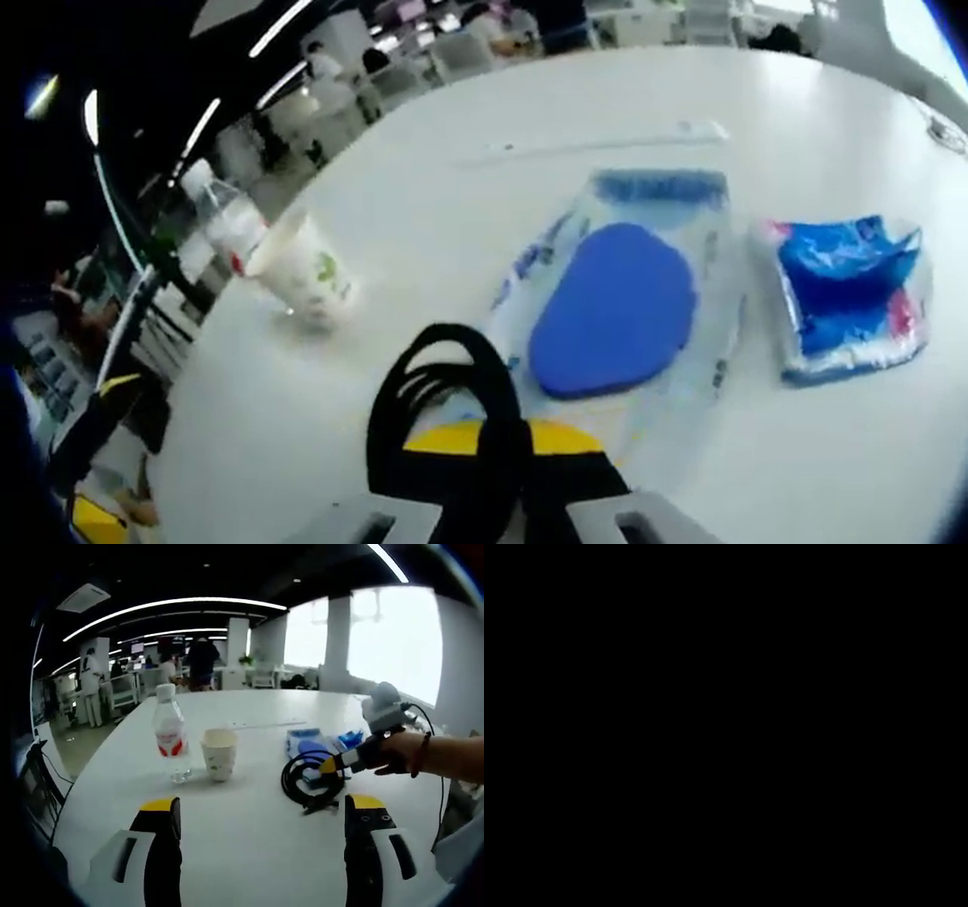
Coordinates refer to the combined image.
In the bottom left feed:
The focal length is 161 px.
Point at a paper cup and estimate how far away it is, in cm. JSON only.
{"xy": [218, 755], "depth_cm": 25.2}
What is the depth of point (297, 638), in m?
3.61
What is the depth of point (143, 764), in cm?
29.5
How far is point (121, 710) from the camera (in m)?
2.23
